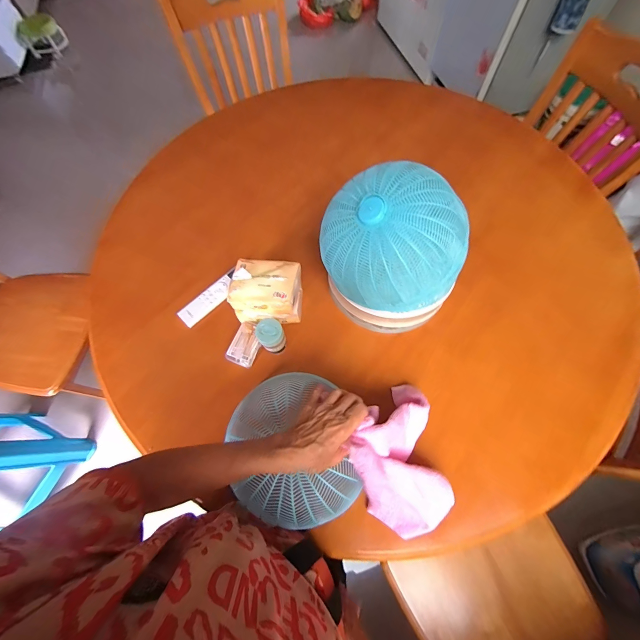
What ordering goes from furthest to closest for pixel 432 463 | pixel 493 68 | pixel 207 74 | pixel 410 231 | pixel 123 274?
pixel 493 68 → pixel 207 74 → pixel 123 274 → pixel 432 463 → pixel 410 231

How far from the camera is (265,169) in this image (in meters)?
0.796

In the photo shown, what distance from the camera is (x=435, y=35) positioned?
176.6cm

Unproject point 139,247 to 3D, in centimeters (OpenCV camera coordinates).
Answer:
(-41.9, -16.8, 68.8)

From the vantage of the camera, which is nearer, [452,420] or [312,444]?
[312,444]

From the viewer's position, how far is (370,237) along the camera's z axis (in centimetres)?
44.1

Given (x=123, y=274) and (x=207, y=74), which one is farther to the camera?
(x=207, y=74)

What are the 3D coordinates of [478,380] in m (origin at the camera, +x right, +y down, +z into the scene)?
(0.296, 0.113, 0.553)

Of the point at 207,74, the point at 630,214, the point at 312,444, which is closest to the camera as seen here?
the point at 312,444

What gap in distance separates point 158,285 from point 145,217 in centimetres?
20.5

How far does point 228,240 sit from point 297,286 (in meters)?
0.293

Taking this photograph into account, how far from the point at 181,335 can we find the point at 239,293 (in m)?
0.175

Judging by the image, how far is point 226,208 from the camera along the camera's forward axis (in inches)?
30.31

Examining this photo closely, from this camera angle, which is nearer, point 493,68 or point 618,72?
point 618,72

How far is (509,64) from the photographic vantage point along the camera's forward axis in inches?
56.99

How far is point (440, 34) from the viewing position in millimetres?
1742

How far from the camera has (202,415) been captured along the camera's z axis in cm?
56.7

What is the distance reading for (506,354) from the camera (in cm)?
56.5

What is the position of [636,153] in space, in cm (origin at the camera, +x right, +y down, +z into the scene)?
(77.5, -40.9, 72.7)

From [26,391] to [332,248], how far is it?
105.3 centimetres

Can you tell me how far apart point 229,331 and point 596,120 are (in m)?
1.128

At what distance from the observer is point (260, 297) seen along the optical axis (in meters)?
0.539

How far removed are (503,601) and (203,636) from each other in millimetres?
830
